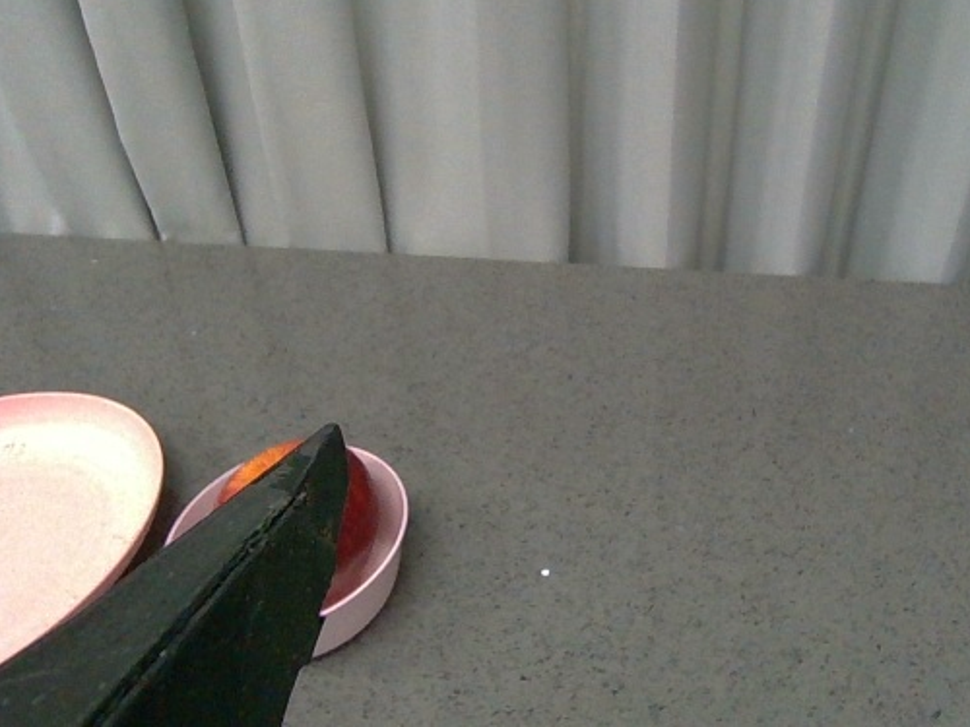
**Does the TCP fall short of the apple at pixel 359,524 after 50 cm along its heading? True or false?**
False.

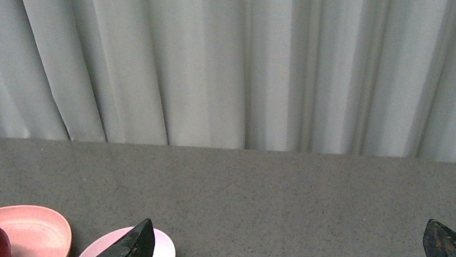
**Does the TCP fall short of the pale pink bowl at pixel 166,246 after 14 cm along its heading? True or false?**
True.

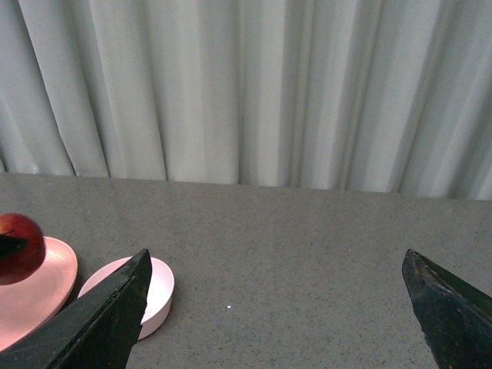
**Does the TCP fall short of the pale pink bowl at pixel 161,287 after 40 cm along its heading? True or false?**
False.

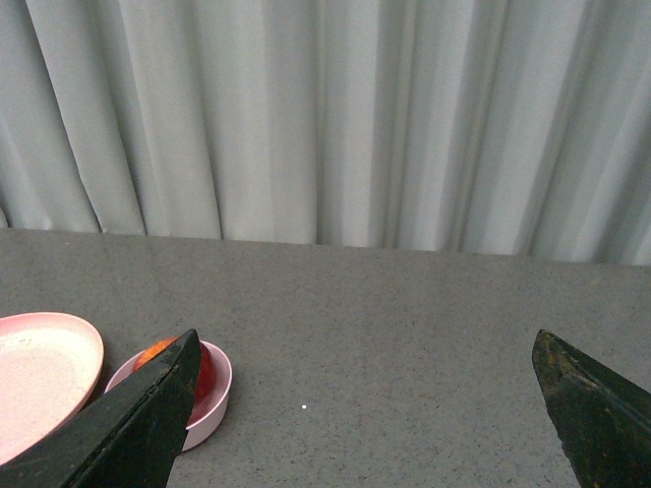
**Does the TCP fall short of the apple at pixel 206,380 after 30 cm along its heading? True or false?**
False.

